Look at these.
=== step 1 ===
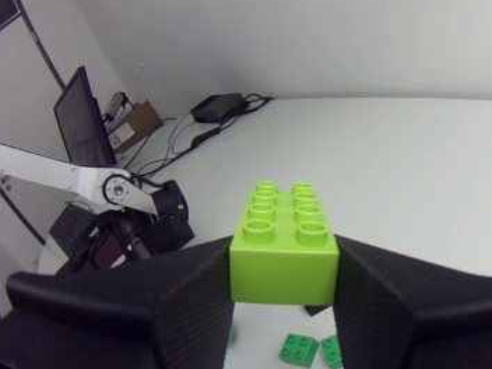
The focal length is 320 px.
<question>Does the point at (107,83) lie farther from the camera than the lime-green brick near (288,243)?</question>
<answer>yep</answer>
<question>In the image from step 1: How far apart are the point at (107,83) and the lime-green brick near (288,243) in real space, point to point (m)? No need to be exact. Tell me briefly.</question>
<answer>It comes to 2.88 meters.</answer>
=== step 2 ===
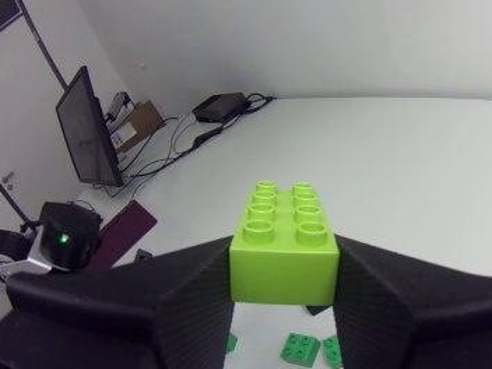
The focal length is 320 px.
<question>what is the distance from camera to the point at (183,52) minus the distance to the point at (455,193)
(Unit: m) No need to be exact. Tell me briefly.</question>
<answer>It's 0.97 meters farther away.</answer>
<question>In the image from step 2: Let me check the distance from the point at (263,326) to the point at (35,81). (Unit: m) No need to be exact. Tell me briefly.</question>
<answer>2.81 meters or so.</answer>
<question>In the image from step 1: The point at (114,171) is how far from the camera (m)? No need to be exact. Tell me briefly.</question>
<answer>It's roughly 0.44 meters from the lens.</answer>
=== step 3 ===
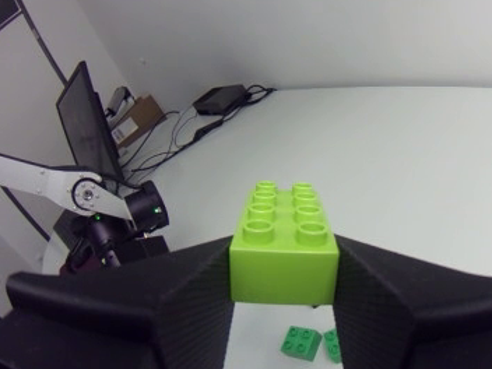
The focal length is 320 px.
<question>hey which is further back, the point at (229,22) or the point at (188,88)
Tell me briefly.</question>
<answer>The point at (188,88) sits farther back.</answer>
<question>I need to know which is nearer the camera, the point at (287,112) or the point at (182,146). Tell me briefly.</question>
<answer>The point at (287,112) is closest.</answer>
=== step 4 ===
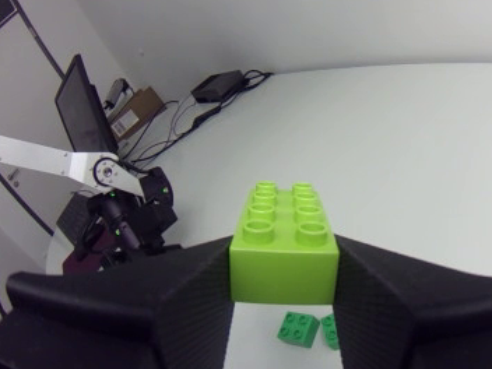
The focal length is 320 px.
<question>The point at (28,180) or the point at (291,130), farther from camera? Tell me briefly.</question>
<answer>Probably the point at (28,180).</answer>
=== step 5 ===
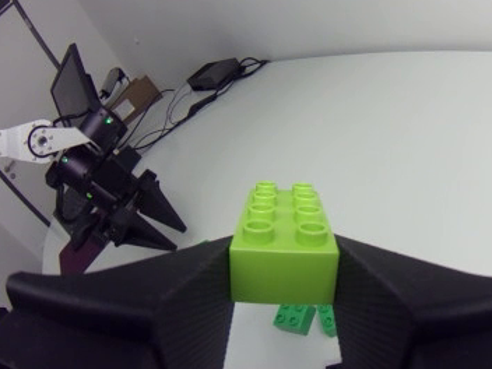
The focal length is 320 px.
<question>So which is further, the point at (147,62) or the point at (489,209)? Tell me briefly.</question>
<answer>The point at (147,62) lies farther out.</answer>
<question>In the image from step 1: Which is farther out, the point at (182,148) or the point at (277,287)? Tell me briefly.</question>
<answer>Looks like the point at (182,148).</answer>
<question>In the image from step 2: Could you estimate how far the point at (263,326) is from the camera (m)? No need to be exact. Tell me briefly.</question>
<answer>0.37 meters.</answer>
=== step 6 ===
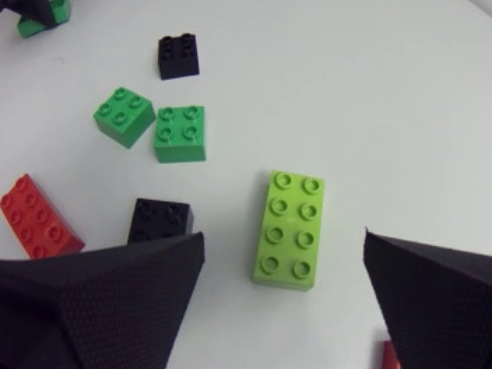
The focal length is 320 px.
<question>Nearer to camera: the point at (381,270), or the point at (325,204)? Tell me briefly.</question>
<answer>The point at (381,270) sits closer.</answer>
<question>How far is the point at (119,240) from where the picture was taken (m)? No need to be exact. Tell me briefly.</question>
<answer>0.18 meters or so.</answer>
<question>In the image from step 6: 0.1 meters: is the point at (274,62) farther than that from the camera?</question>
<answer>yep</answer>
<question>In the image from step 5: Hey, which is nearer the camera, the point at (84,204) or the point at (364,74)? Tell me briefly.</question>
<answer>It looks like the point at (364,74) is nearer.</answer>
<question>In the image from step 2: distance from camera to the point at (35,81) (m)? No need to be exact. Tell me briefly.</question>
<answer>Depth: 2.21 meters.</answer>
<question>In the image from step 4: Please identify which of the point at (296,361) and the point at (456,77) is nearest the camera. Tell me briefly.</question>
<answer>The point at (296,361).</answer>
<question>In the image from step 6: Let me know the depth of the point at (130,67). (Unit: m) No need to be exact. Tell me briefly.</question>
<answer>I'd say 0.25 meters.</answer>
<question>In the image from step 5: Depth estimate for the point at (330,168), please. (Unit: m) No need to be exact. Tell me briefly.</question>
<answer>Its depth is about 0.44 meters.</answer>
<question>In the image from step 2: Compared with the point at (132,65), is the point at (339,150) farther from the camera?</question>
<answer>nope</answer>
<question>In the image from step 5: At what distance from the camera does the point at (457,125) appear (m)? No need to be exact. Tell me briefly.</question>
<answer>Its depth is about 0.35 meters.</answer>
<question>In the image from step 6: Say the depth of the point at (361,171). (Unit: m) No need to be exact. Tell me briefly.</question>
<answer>Roughly 0.20 meters from the viewpoint.</answer>
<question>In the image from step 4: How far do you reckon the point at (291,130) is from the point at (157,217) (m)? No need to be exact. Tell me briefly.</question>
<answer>Best guess: 0.33 meters.</answer>
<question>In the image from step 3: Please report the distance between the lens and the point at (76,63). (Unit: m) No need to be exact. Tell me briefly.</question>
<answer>Roughly 2.34 meters.</answer>
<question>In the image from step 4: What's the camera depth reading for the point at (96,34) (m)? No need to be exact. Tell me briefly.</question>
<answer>Looks like 2.36 meters.</answer>
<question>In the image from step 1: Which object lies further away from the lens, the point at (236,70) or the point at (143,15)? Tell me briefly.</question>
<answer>The point at (143,15) is the more distant one.</answer>
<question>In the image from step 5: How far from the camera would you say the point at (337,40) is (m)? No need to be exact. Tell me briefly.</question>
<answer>Depth: 0.70 meters.</answer>
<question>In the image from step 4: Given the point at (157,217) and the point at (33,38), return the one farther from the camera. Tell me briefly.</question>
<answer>The point at (33,38) is deeper.</answer>
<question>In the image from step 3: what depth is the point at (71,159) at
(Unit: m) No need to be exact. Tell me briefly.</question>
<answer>Around 2.53 meters.</answer>
